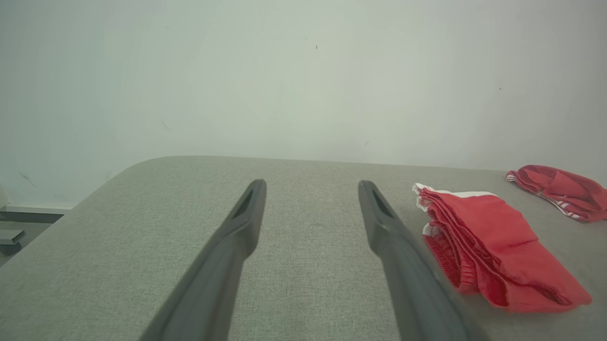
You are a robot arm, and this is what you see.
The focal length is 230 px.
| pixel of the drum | Not in the image |
